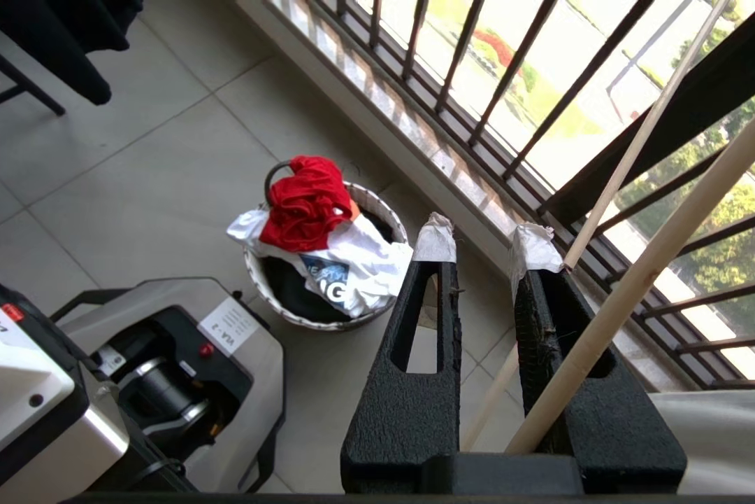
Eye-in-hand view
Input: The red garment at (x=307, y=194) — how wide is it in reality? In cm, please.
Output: 17.7 cm
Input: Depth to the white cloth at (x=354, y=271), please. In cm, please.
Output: 103.8 cm
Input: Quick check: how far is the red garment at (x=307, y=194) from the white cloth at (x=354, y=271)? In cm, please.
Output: 19.8 cm
